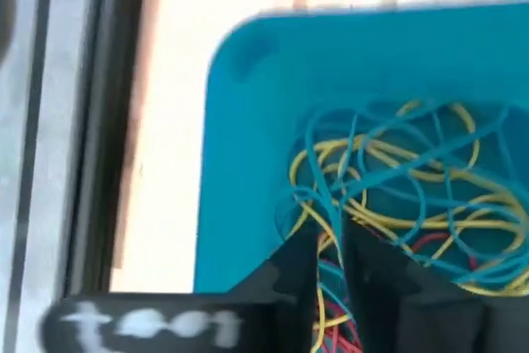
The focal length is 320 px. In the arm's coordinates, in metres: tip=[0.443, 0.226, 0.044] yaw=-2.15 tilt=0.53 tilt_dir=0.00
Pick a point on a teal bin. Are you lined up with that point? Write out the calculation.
Teal bin: pixel (523, 54)
Where the gripper would land: (349, 229)
Error right in the image: about 0.061 m
Error up in the image: about 0.055 m
Image right, in the arm's axes = (cos(yaw), sin(yaw)) = (cos(-2.15), sin(-2.15)) = (-0.547, -0.837)
Image up, in the arm's axes = (-sin(yaw), cos(yaw)) = (0.837, -0.547)
Move = error right * image right + error up * image up = 0.061 * (-0.547, -0.837) + 0.055 * (0.837, -0.547) = (0.013, -0.081) m
New position = tip + move = (0.443, 0.226) + (0.013, -0.081) = (0.456, 0.145) m
Length of the move = sqrt(0.013^2 + (-0.081)^2) = 0.082 m
Lined up (within 0.02 m)? 0.082 >= 0.02, so no
